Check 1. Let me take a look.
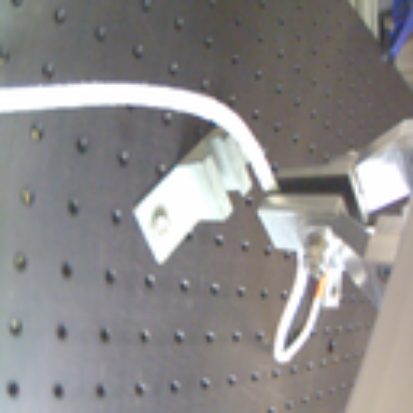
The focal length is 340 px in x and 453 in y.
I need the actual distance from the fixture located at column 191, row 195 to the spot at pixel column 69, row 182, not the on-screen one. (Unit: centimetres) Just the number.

7.4

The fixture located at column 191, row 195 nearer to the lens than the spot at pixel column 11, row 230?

No.

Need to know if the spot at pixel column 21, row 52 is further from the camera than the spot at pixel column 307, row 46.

No.

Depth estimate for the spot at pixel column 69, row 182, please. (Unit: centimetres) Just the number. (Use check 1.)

16.6

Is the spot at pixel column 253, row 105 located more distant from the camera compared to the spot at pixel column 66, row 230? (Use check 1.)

Yes.

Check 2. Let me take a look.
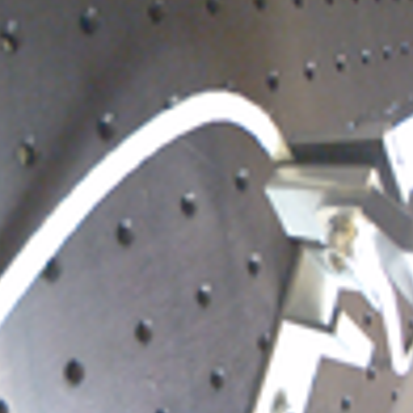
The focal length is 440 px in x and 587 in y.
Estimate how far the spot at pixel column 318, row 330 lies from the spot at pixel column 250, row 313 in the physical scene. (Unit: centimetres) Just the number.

2.6

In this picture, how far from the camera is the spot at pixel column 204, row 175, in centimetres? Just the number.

15.2

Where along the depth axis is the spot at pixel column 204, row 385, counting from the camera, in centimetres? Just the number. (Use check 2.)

15.2

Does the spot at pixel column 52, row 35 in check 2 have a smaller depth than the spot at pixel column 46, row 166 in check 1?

Yes.

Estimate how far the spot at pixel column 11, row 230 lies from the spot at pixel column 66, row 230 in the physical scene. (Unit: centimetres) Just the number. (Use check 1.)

2.9

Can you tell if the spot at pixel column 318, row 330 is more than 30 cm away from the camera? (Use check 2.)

No.

